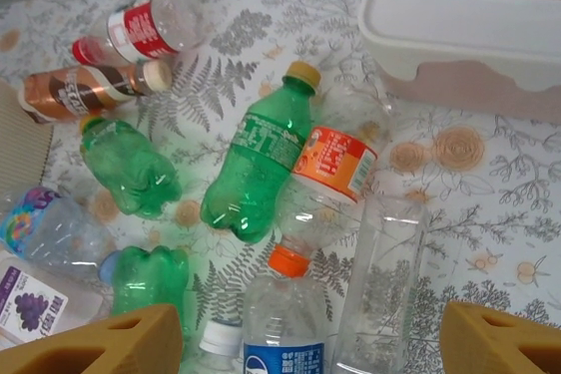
(1) left or right: the orange-labelled bottle seen at column 332, row 166 position relative to gripper in the image?
Solution: right
(2) Is the gripper to the right or left of the white tissue box seen at column 486, row 31 in the image?
Solution: left
(3) If the robot picked up the white tissue box seen at column 486, row 31, which horizontal direction would it need to carry it to reach the blue-labelled bottle seen at column 283, row 364?
Solution: left
(4) Versus the white tissue box seen at column 486, row 31, is the smooth green bottle seen at column 259, row 170 further right or further left in the image?
Solution: left
(5) Against the orange-labelled bottle seen at column 332, row 166, is the blue-labelled bottle seen at column 283, row 364 down or up in the picture?
Solution: down
(6) Should the gripper go up or down in the frame to approach the white tissue box seen at column 486, row 31?
Solution: up
(7) Image-space vertical direction of the blue-labelled bottle seen at column 283, row 364 relative to the smooth green bottle seen at column 259, row 170: up or down?
Solution: down
